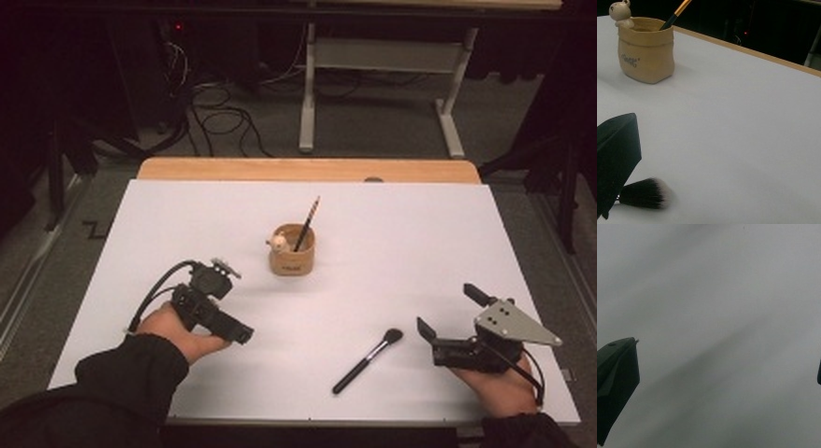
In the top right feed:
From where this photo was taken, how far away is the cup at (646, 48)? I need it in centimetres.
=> around 27.7 cm
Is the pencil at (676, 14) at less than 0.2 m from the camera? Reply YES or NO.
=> NO
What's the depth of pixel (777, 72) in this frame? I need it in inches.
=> around 15.2 in
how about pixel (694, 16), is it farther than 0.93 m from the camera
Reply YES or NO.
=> YES
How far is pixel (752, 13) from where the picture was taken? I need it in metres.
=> around 1.854 m
